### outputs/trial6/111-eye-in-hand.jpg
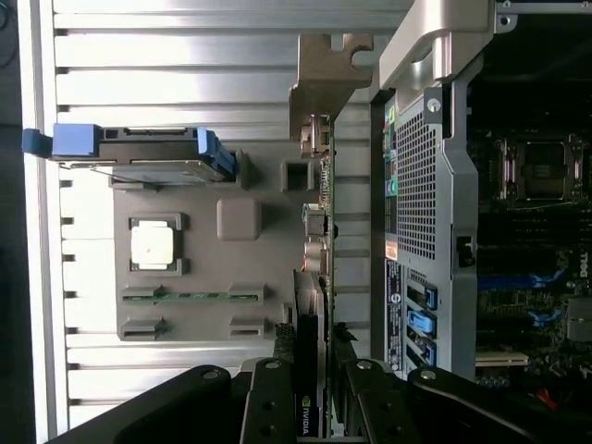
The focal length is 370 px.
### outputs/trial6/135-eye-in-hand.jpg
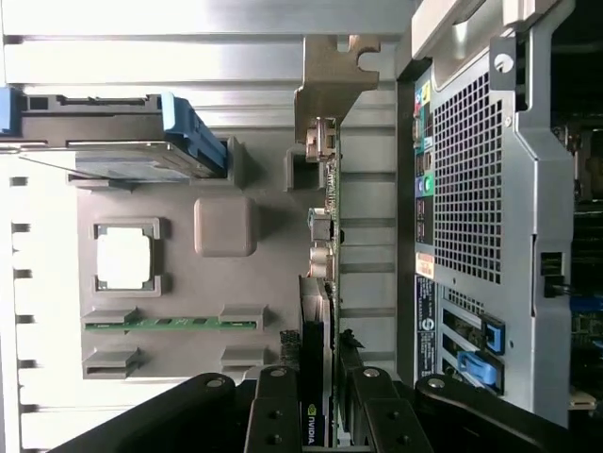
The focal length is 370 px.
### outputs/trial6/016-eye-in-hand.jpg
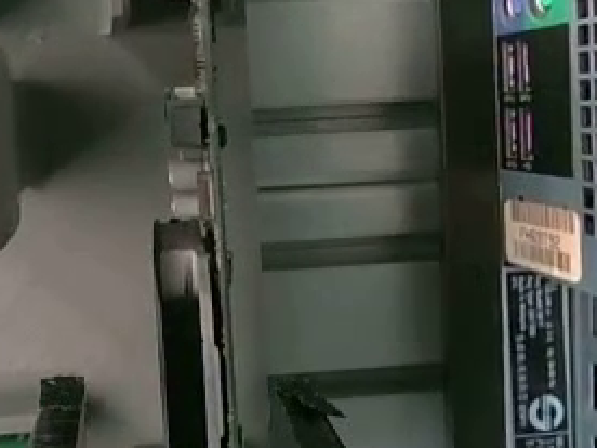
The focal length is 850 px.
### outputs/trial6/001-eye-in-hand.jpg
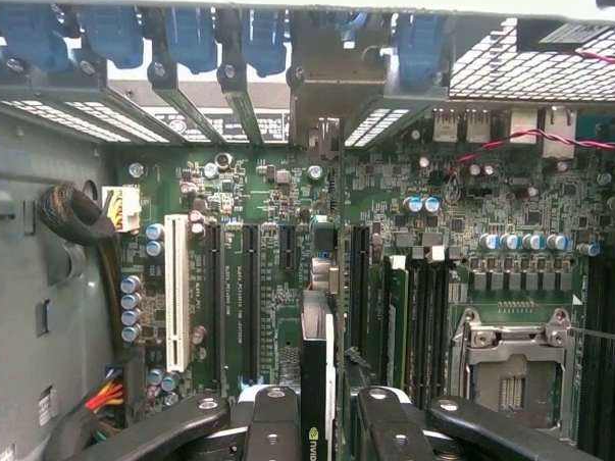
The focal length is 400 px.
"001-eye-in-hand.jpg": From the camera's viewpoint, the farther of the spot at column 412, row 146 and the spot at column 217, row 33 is the spot at column 412, row 146.
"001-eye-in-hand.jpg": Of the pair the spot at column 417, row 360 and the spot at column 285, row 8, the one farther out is the spot at column 417, row 360.
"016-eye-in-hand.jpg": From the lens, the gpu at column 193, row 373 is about 17.4 cm away.
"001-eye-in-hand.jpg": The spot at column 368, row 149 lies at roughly 22.8 cm from the camera.
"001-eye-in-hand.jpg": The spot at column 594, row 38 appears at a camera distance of 9.6 cm.
